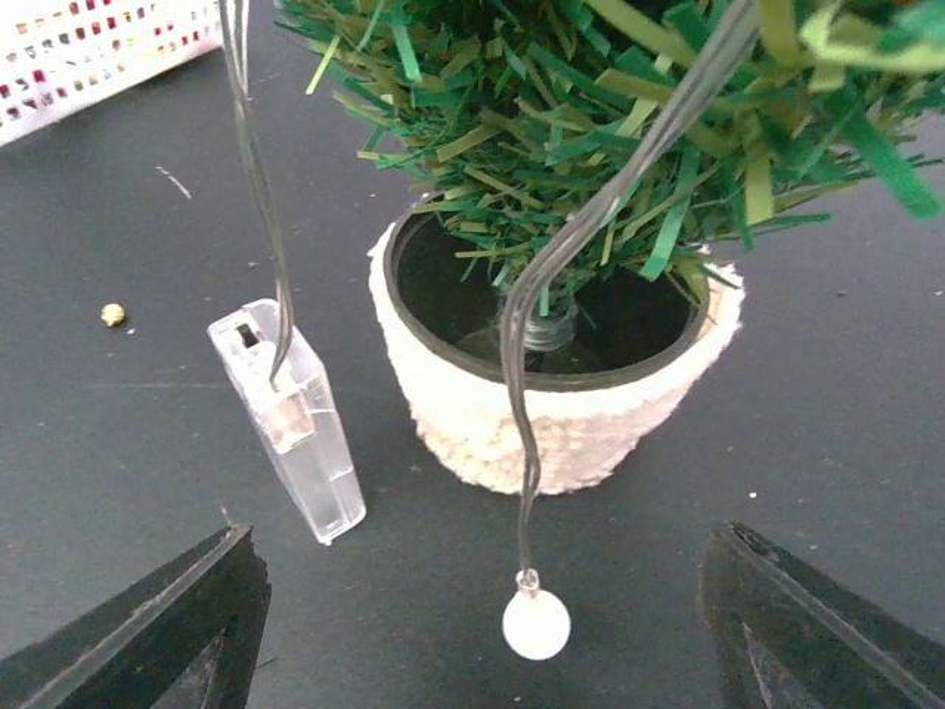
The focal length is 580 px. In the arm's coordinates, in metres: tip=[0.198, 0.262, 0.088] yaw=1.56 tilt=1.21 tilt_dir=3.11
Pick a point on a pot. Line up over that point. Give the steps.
Pot: pixel (563, 408)
Going straight down, the gripper lands at: (469, 688)
Offset right in the picture ≈ 0.021 m
Offset up in the picture ≈ 0.049 m
Picture right, in the arm's axes = (cos(yaw), sin(yaw)) = (cos(1.56), sin(1.56)) = (0.011, 1.000)
Picture up, in the arm's axes = (-sin(yaw), cos(yaw)) = (-1.000, 0.011)
Move = offset right · picture right + offset up · picture up = 0.021 · (0.011, 1.000) + 0.049 · (-1.000, 0.011) = (-0.049, 0.022) m
Goal = tip + move = (0.198, 0.262) + (-0.049, 0.022) = (0.149, 0.284) m
Length of the move = √((-0.049)² + 0.022²) = 0.054 m
Lined up already (within 0.02 m)? 0.054 ≥ 0.02, so no
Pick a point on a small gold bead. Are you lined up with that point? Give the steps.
Small gold bead: pixel (114, 312)
Going straight down, the gripper lands at: (469, 688)
Offset right in the picture ≈ -0.152 m
Offset up in the picture ≈ 0.137 m
Picture right, in the arm's axes = (cos(yaw), sin(yaw)) = (cos(1.56), sin(1.56)) = (0.011, 1.000)
Picture up, in the arm's axes = (-sin(yaw), cos(yaw)) = (-1.000, 0.011)
Move = offset right · picture right + offset up · picture up = -0.152 · (0.011, 1.000) + 0.137 · (-1.000, 0.011) = (-0.139, -0.150) m
Goal = tip + move = (0.198, 0.262) + (-0.139, -0.150) = (0.059, 0.112) m
Length of the move = √((-0.139)² + (-0.150)²) = 0.205 m
Lined up (within 0.02 m)? 0.205 ≥ 0.02, so no
